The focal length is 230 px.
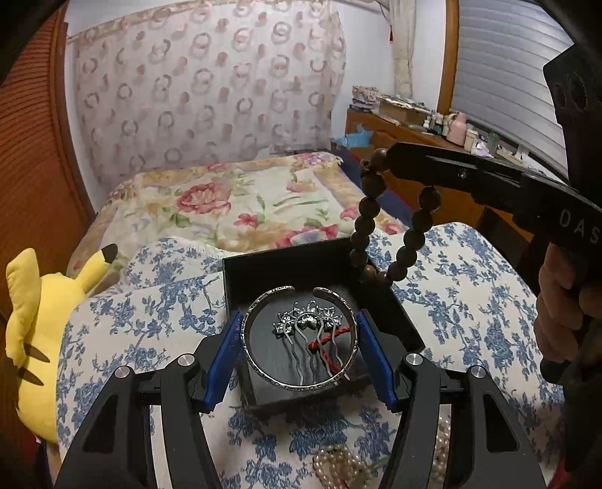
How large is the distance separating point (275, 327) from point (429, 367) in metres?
0.16

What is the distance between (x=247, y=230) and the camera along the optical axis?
0.76 metres

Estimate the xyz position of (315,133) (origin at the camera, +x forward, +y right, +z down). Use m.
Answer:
(1.918, 0.131, -1.124)

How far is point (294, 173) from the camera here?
44.66 inches

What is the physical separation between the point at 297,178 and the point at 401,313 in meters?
1.02

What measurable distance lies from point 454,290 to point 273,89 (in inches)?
77.46

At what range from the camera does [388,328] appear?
0.602 ft

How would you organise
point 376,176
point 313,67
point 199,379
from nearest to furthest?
point 199,379 → point 376,176 → point 313,67

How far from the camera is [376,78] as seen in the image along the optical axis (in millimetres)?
1699

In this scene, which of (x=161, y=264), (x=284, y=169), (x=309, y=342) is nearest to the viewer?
(x=309, y=342)

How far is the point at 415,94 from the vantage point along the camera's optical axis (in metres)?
1.50

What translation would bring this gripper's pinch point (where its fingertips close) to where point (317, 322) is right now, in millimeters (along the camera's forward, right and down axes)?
(79, 16, 28)

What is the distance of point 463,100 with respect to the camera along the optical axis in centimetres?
116.1

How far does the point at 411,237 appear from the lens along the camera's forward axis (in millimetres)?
135

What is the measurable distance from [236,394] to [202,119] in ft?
6.40

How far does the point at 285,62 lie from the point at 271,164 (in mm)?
1090

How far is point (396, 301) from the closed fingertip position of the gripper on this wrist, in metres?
0.09

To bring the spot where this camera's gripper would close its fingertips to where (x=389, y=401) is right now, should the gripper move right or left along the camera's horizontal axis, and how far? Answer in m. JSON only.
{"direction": "right", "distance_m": 0.030}

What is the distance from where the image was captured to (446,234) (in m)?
0.33

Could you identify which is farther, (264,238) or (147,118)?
(147,118)

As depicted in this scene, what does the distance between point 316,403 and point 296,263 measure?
5.06 inches

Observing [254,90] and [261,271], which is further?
[254,90]

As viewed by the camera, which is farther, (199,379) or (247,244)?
(247,244)

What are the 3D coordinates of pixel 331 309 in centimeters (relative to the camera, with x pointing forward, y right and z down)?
(21.3, 2.9, 5.1)

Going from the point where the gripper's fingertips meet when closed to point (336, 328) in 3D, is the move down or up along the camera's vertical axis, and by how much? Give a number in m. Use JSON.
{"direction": "down", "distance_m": 0.032}

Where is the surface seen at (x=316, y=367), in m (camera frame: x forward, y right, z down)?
(0.180, 0.013, 0.095)

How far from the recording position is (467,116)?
1.19 m
